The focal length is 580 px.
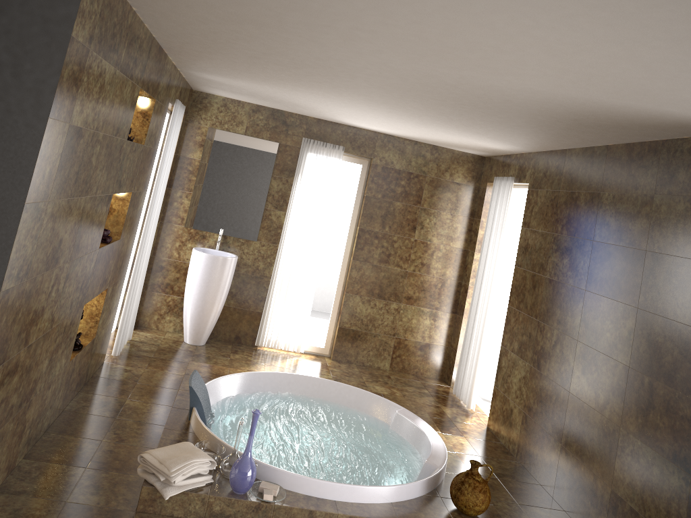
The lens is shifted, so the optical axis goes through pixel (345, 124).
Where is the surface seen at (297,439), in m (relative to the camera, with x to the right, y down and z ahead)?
(-0.32, 2.10, 3.89)

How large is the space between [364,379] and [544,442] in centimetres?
199

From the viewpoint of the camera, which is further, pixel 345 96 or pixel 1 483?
pixel 345 96

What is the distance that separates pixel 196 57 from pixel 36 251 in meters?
2.05

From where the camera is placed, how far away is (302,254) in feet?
20.5

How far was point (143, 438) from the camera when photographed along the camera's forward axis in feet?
11.9

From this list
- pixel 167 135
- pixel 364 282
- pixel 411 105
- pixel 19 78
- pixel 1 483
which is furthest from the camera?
pixel 364 282

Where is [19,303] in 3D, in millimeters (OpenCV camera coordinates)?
(-1425, 780, 2552)

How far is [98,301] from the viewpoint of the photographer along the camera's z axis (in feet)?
13.9

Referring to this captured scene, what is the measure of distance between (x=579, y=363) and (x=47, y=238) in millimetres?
3497

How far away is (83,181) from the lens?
3072 mm

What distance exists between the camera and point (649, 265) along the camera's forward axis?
3594mm

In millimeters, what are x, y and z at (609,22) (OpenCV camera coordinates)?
(917, -355, 2024)

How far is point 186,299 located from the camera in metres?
5.73

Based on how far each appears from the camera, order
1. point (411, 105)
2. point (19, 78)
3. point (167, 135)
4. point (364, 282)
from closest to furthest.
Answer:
point (19, 78), point (411, 105), point (167, 135), point (364, 282)

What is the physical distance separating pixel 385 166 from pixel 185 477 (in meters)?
4.00

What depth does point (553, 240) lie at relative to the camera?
15.7 ft

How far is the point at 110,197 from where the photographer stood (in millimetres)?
3721

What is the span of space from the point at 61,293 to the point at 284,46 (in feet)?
5.97

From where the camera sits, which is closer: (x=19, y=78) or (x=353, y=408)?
(x=19, y=78)

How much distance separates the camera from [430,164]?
6.56m

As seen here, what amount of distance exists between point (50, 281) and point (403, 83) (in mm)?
2270

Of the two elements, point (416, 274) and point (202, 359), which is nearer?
point (202, 359)
